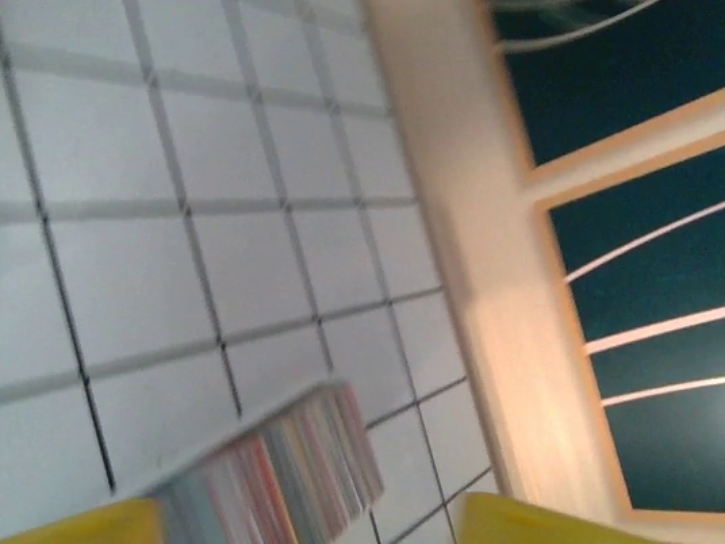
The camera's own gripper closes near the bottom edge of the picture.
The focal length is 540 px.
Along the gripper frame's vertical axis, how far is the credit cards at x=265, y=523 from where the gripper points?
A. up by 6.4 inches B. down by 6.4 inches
B. down by 6.4 inches
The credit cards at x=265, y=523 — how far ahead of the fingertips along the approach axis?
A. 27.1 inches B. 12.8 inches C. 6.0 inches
C. 6.0 inches
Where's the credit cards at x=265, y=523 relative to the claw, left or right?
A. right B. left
B. left
